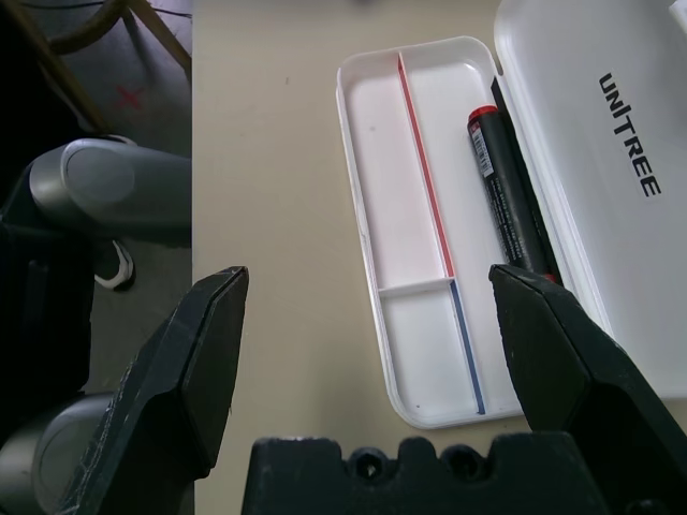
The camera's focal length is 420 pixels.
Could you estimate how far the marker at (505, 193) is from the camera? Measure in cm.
Close to 20.1 cm.
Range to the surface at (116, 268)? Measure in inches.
40.3 in from the camera.
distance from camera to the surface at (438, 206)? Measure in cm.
About 21.4 cm from the camera.
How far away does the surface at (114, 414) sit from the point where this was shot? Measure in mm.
Its depth is about 70 mm.
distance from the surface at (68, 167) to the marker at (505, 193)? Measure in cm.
That's roughly 36.5 cm.
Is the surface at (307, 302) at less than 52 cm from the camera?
yes
